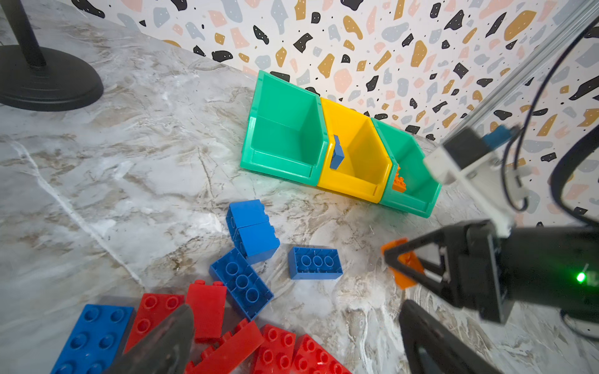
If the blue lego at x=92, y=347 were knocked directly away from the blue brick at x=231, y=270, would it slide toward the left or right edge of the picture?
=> left
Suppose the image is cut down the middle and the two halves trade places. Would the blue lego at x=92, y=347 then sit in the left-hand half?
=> no
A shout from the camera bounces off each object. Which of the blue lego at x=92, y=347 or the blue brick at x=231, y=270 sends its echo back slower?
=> the blue brick
